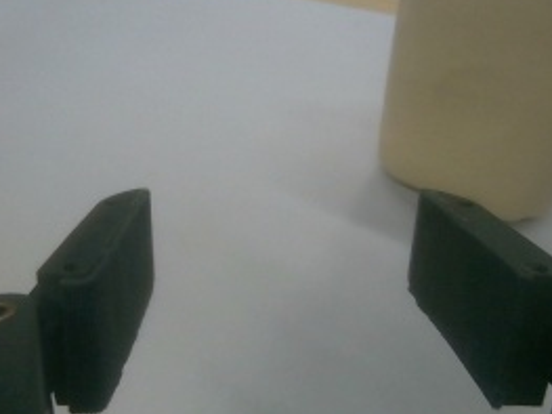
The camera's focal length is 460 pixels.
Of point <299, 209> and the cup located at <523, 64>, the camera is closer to the cup located at <523, 64>.
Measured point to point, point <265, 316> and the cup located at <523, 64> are 5.3 inches apart.
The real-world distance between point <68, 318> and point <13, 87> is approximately 12.9 inches.
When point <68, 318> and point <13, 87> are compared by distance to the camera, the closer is point <68, 318>.
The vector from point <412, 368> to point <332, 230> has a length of 2.8 inches.
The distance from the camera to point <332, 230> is 8.7 inches.
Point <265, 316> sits 7.7 inches from the camera.
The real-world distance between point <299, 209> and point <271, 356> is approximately 3.0 inches.
